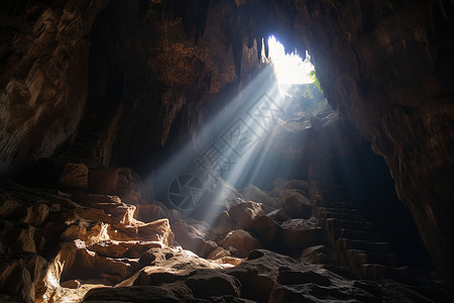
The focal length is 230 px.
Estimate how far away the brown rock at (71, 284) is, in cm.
422.7
